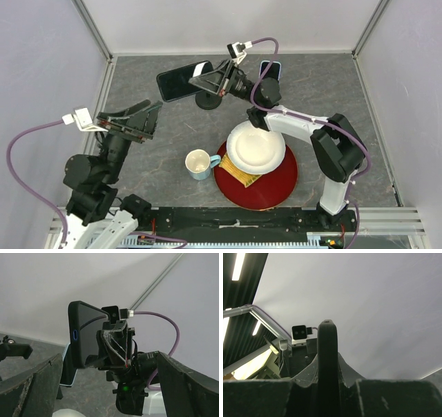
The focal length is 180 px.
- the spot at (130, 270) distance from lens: 901 mm
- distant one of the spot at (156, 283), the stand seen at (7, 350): the spot at (156, 283)
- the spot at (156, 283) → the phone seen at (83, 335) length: 930 mm
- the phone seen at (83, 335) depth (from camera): 194 mm
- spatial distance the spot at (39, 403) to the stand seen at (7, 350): 366 mm
